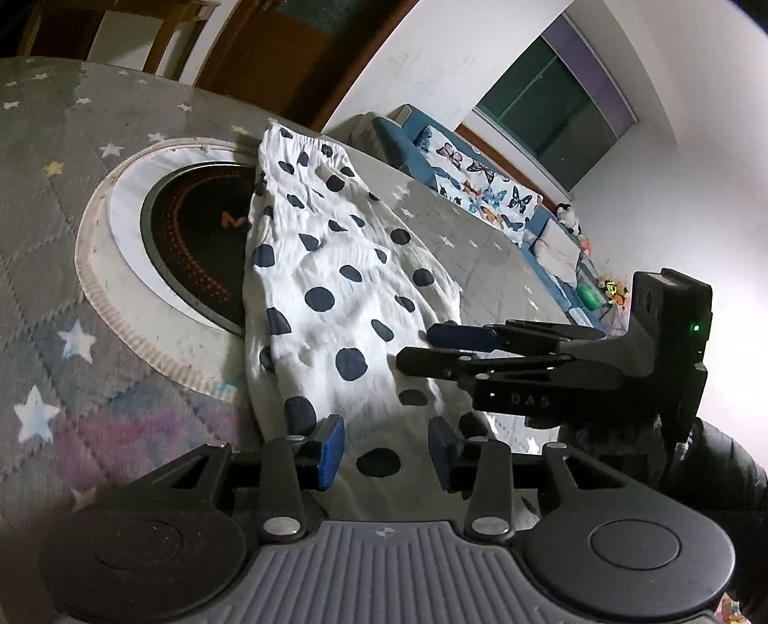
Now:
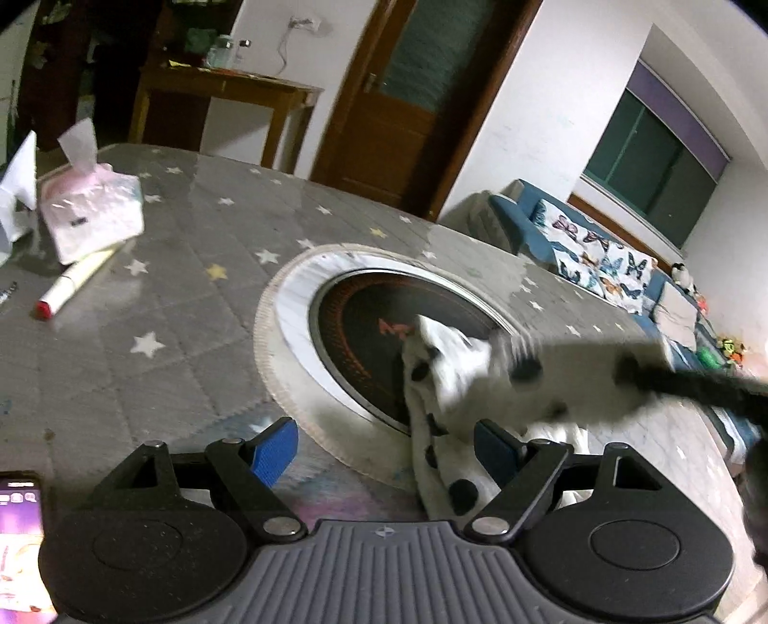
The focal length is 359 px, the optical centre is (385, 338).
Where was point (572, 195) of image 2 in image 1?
[462, 125]
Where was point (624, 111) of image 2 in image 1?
[532, 56]
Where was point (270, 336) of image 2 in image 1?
[95, 231]
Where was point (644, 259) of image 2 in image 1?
[529, 195]
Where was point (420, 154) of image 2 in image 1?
[308, 73]
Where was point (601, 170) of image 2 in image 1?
[496, 106]
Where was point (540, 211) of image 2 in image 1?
[425, 137]
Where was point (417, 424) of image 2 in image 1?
[254, 325]
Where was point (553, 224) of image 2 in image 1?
[437, 151]
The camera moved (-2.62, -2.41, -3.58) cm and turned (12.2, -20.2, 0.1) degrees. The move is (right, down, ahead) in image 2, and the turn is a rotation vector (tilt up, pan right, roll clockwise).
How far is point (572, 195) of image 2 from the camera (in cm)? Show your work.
In image 1: (462, 125)
Lens distortion: too large to triangulate
Depth by eye ≈ 236.3 cm
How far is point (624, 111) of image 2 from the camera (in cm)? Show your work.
In image 1: (532, 56)
Lens distortion: too large to triangulate
Depth by eye ≈ 210.1 cm
